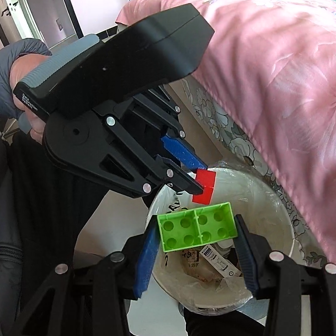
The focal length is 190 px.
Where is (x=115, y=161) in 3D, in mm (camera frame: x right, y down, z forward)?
(-35, -4, 125)

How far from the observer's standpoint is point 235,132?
30.6 cm

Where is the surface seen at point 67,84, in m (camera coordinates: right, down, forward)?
(-0.052, -0.041, 0.081)

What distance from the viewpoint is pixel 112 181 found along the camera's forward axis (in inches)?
4.75

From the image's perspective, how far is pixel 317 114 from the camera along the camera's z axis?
12.8 centimetres

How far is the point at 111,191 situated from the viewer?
718 millimetres

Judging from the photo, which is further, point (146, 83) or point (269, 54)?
point (269, 54)

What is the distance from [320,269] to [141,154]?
0.131 meters

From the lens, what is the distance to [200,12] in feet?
0.775

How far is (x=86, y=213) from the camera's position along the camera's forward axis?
30.1 cm

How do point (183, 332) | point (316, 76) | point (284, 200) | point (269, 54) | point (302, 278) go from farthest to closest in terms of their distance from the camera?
point (183, 332)
point (284, 200)
point (269, 54)
point (316, 76)
point (302, 278)

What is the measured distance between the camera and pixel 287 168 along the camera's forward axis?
0.184 m

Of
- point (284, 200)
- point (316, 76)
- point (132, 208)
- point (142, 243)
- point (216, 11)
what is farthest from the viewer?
point (132, 208)

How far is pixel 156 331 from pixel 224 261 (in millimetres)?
336

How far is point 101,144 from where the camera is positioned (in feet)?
0.391

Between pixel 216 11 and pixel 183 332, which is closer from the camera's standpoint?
pixel 216 11

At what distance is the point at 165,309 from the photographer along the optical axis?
18.75 inches

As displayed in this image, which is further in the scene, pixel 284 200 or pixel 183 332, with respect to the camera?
pixel 183 332

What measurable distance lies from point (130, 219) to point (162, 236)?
22.73 inches

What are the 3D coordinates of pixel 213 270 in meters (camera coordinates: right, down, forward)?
(0.117, 0.284, 0.467)

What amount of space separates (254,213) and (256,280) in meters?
0.364

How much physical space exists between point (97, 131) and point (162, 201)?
0.821 feet

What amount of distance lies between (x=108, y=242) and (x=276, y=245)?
53.9 centimetres
